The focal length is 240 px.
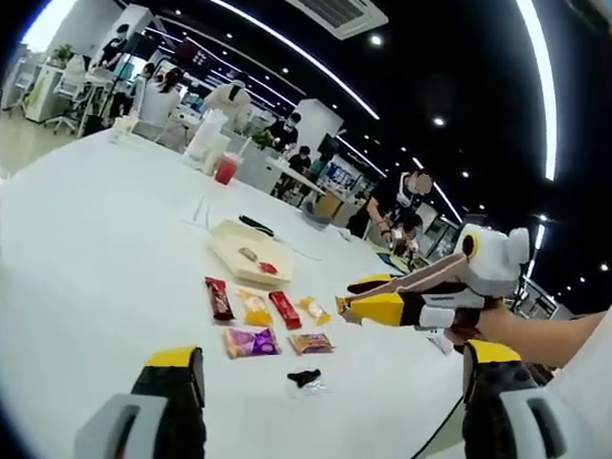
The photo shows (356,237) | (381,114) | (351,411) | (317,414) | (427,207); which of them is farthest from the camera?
(427,207)

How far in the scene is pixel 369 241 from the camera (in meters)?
1.746

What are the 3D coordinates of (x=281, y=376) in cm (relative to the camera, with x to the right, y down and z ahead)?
(-3.8, 20.0, 27.4)

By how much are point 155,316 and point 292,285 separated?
13.10 inches

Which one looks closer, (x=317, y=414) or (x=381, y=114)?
(x=317, y=414)

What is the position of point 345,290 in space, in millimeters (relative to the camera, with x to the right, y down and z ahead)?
(116, 180, 668)

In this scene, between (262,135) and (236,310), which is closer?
(236,310)

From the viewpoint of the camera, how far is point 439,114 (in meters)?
3.049

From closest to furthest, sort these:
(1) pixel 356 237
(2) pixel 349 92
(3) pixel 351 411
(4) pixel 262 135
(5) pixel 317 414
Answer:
(5) pixel 317 414 → (3) pixel 351 411 → (1) pixel 356 237 → (4) pixel 262 135 → (2) pixel 349 92

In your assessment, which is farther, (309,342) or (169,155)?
(169,155)

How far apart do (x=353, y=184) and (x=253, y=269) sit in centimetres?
556.9

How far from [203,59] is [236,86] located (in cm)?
75.6

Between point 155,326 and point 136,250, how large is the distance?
0.153m

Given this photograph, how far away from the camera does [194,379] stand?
74mm

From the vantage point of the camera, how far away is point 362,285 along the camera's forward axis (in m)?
0.243

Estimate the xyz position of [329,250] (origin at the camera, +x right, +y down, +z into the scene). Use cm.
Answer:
(9.3, 8.4, 93.5)

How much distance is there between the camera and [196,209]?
0.578m

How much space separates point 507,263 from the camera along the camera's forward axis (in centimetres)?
16.6

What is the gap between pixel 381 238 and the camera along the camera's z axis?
5.792ft

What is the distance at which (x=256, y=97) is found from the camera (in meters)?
5.826

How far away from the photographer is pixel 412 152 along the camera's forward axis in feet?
16.087

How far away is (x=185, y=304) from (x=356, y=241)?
49.55 inches

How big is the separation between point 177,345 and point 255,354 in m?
0.110
